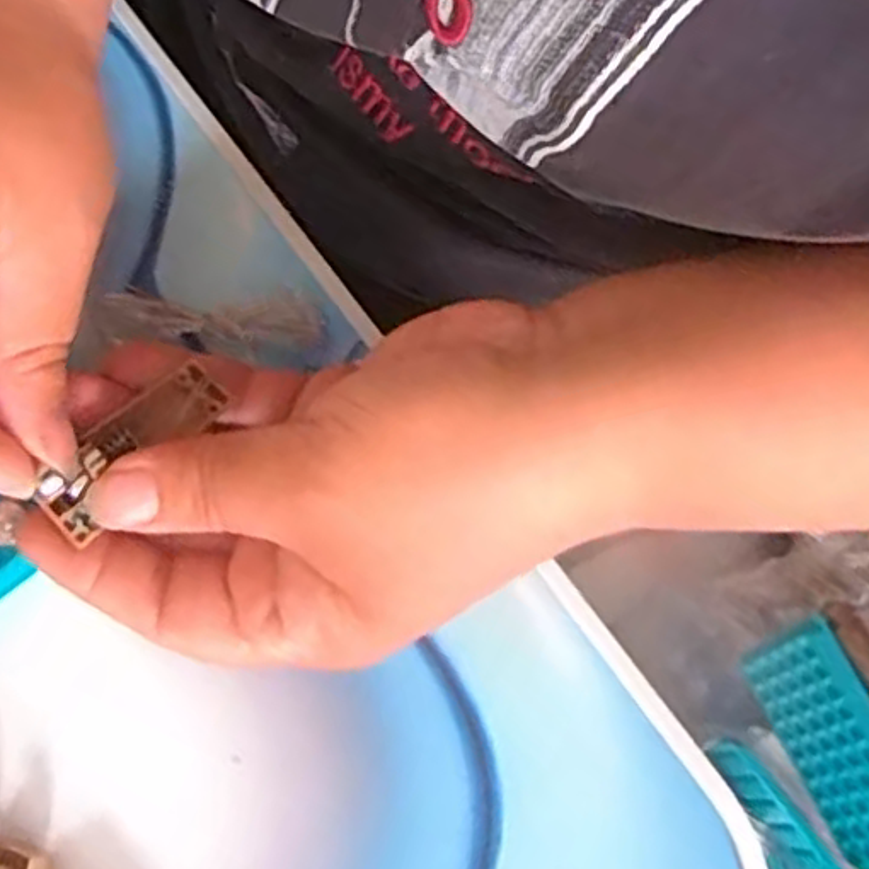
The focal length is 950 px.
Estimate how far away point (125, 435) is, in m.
0.22
